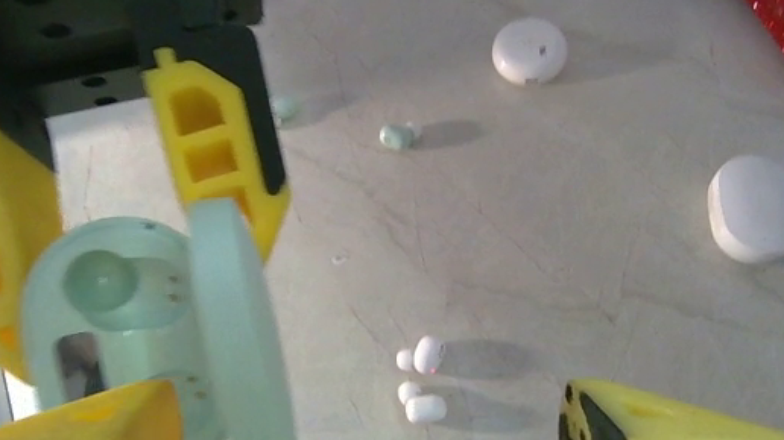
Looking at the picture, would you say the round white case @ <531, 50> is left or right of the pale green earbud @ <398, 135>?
right
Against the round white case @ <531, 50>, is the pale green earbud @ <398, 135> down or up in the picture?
down
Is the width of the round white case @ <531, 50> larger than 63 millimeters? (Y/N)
N
